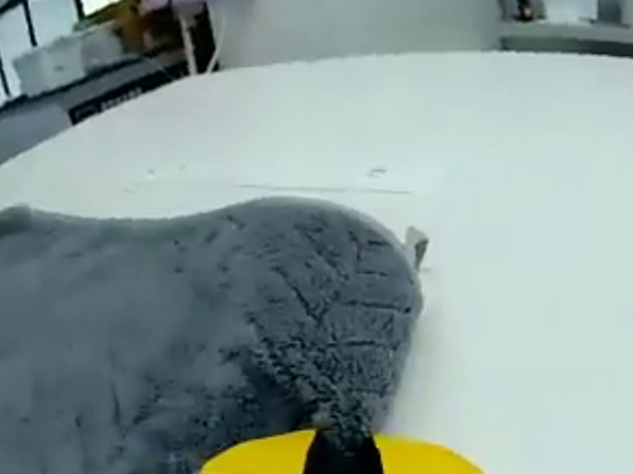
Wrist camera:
Operator: From the camera's viewpoint, is pixel (x=90, y=18) closer in than the towel located at (x=133, y=346)?
Robot: no
Operator: Which one is closer to the lens, pixel (x=427, y=148) or pixel (x=146, y=366), in this image? Answer in a sentence.
Robot: Between pixel (x=427, y=148) and pixel (x=146, y=366), the lens is nearest to pixel (x=146, y=366).
Operator: Which one's nearer, pixel (x=222, y=101) or pixel (x=488, y=14)? Answer in a sentence.
Robot: Between pixel (x=222, y=101) and pixel (x=488, y=14), the one more in the foreground is pixel (x=222, y=101).
Operator: Out of pixel (x=179, y=14) and pixel (x=455, y=81), which one is the farther away? Answer in a sentence.
Robot: Checking pixel (x=179, y=14) against pixel (x=455, y=81), the farther from the camera turns out to be pixel (x=179, y=14).
